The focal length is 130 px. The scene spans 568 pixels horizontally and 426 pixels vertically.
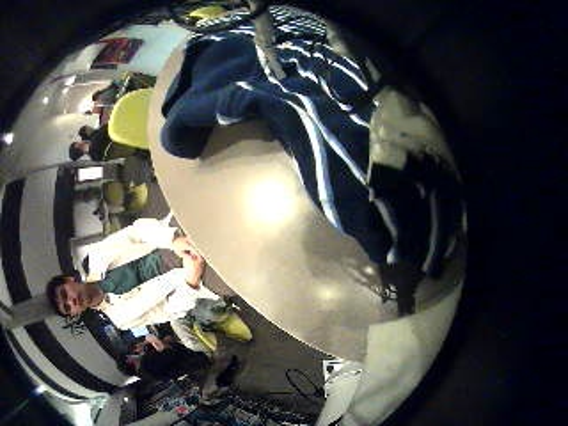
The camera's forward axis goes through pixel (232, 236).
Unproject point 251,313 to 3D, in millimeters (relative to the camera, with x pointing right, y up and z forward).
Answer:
(199, -764, 1197)

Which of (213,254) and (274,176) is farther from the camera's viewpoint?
(213,254)

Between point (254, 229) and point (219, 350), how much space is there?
4.124 ft

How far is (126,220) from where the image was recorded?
273.7 centimetres

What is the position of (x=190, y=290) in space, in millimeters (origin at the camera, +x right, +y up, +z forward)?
(-152, -204, 471)

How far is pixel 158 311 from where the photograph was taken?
540 millimetres

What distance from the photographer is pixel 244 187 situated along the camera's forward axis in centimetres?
10.9

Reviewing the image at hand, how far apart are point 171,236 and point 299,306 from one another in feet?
1.61

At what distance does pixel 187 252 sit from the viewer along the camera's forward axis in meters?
0.47

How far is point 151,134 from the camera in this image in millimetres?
198

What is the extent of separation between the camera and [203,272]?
1.719ft

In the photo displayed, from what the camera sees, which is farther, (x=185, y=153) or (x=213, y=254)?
(x=213, y=254)

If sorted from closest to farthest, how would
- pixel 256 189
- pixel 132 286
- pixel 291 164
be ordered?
1. pixel 291 164
2. pixel 256 189
3. pixel 132 286

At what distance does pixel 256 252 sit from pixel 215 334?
146.9 cm

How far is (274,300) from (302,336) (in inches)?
1.92

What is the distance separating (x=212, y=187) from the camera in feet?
0.43

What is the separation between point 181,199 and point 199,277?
38.5 cm

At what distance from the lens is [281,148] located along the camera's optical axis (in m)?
0.08

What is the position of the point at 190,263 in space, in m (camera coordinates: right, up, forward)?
(-0.145, -0.099, 0.464)

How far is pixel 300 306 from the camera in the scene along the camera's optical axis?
0.318 feet

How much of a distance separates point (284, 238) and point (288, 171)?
5.0cm

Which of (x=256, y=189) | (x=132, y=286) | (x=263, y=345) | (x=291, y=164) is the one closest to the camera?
(x=291, y=164)
